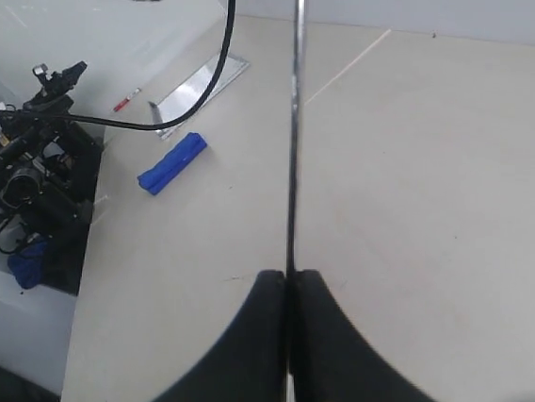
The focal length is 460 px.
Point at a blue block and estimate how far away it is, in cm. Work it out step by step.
Pixel: (172, 162)
Endpoints: (143, 189), (202, 138)
Span in the image = √((202 - 143)² + (189 - 138)²) = 78 px
Physical span ≈ 14.9 cm
Distance from the camera = focal length · physical span / span in the image = 460 · 14.9 / 78 = 87.9 cm
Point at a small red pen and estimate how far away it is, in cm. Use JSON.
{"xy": [127, 99], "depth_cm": 189.8}
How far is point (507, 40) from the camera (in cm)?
54.5
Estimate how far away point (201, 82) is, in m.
1.339
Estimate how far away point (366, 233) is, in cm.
45.5
